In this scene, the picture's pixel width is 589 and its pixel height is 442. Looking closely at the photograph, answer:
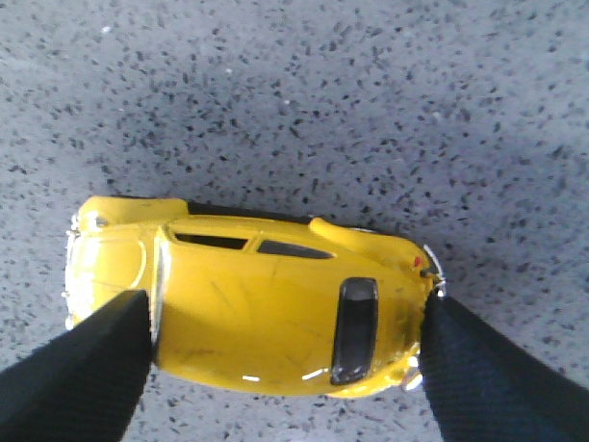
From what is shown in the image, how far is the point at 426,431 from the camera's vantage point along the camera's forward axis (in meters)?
0.144

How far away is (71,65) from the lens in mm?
155

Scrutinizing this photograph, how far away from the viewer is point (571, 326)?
0.446 ft

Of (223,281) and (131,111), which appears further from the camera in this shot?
(131,111)

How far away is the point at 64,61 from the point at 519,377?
0.157m

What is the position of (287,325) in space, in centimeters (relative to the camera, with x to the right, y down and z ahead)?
(-0.2, 2.4, 11.1)

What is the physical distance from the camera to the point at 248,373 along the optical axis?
11.2 cm

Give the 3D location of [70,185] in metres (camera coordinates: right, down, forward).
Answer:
(-0.074, -0.012, 0.158)

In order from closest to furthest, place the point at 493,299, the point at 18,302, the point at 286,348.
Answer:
the point at 286,348 → the point at 493,299 → the point at 18,302

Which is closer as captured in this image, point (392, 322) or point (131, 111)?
point (392, 322)

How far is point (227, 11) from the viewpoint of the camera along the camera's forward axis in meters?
0.146

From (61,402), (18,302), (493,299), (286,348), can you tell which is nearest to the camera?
(61,402)

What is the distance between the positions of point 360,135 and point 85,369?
9.7 centimetres

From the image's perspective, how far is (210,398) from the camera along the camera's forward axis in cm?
15.4

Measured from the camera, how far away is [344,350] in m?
0.114

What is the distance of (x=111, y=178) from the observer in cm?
15.5

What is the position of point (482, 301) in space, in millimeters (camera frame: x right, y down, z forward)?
(55, 23, 139)

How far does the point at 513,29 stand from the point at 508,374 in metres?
0.099

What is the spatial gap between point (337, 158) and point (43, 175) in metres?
0.098

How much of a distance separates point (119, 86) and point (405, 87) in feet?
0.296

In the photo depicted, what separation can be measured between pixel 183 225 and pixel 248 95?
49 mm

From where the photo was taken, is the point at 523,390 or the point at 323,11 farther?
the point at 323,11

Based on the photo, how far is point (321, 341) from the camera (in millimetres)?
112
